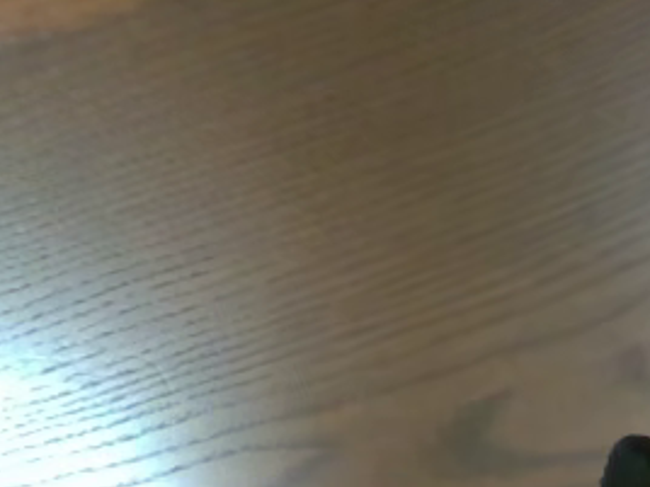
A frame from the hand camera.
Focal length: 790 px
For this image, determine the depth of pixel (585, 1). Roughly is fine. 11 in
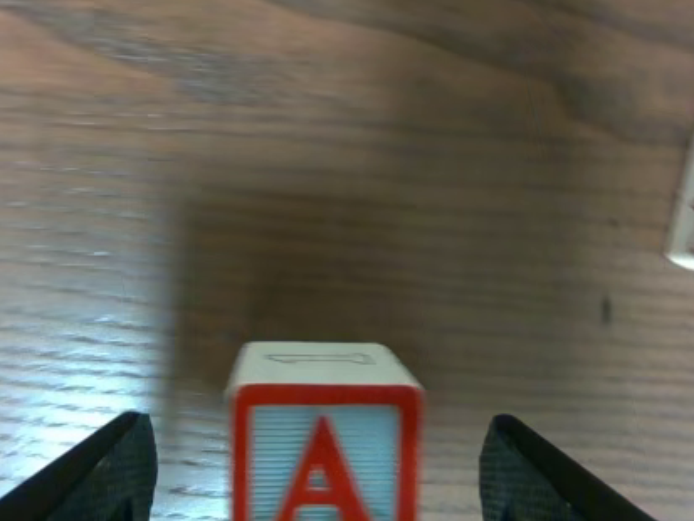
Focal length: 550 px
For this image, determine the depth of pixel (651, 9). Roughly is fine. 5 in
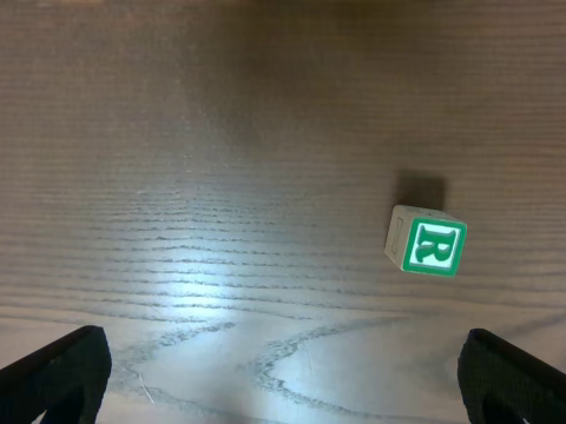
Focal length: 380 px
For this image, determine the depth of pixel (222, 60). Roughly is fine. 8 in
